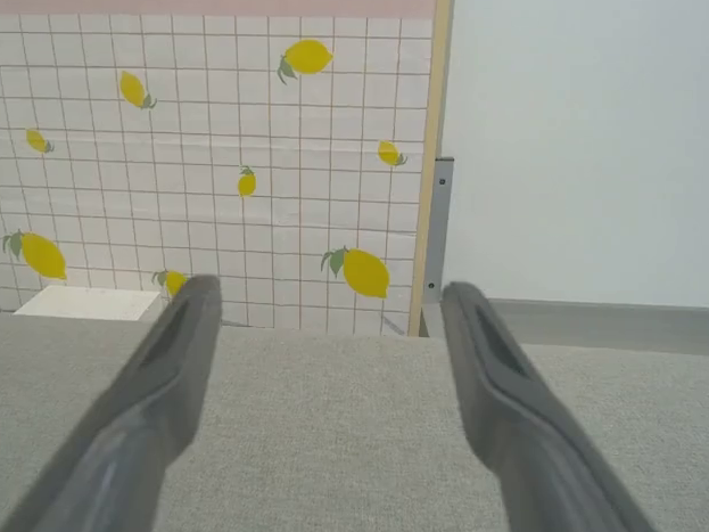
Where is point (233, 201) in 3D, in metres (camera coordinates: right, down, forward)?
(-0.188, -0.099, 0.850)

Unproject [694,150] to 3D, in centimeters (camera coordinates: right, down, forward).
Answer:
(56.3, -19.1, 96.0)

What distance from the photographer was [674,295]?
1064 mm

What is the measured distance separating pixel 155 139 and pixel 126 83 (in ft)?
0.293

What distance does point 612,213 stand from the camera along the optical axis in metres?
1.007

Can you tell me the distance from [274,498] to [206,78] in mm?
651

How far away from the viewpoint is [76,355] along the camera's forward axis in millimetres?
392

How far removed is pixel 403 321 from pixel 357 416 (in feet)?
1.869

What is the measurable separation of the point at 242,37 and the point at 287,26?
64mm

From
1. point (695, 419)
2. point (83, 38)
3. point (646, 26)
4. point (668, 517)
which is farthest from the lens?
point (646, 26)

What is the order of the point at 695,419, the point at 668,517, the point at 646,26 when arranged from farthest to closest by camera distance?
the point at 646,26, the point at 695,419, the point at 668,517

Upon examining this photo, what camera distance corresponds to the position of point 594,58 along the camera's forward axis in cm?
90.7

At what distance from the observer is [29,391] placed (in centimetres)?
34.8

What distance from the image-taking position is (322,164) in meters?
0.822

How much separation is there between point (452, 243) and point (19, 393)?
31.81 inches

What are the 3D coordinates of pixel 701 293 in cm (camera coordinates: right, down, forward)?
(62.7, 4.9, 106.0)

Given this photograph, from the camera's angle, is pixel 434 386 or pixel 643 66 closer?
pixel 434 386

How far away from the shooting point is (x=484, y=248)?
3.416 ft

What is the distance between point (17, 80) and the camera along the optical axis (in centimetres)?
78.6

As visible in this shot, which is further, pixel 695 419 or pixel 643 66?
pixel 643 66

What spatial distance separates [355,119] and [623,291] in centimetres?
61.4

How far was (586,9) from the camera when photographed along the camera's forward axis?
34.62 inches
